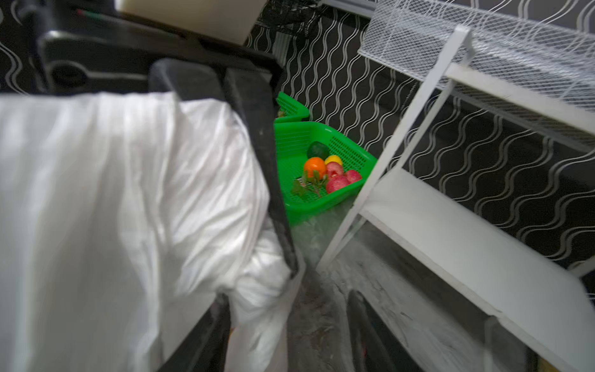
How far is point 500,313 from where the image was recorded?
0.759 feet

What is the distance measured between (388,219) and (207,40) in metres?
0.274

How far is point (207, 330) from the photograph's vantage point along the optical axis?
6.3 cm

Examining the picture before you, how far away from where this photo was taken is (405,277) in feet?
1.473

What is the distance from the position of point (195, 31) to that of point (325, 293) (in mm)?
373

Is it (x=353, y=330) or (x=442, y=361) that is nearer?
(x=353, y=330)

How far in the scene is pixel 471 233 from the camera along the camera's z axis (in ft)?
1.081

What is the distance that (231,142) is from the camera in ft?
0.232

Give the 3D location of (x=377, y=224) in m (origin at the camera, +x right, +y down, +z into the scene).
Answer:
(0.104, 0.047, 0.287)

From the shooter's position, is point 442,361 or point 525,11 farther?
point 525,11

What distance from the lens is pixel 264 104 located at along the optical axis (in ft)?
0.297

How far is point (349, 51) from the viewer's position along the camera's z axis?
0.627m

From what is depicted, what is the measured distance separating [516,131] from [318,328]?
1.647 ft

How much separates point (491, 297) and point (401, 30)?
0.416 m

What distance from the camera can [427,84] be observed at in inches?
8.17

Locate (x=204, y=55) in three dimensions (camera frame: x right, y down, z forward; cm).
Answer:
(-3.7, -4.9, 8.2)

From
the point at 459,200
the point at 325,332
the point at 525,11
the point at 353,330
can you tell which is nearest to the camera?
the point at 353,330

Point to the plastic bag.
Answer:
(110, 212)
